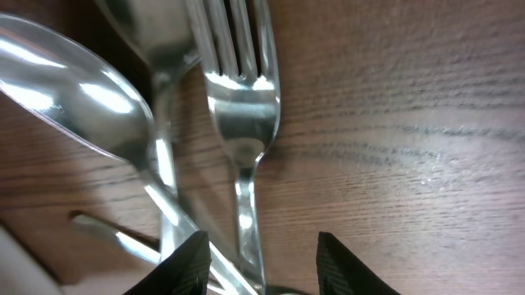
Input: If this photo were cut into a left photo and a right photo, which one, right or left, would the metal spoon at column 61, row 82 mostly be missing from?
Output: right
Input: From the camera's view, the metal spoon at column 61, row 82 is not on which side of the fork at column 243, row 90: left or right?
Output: right
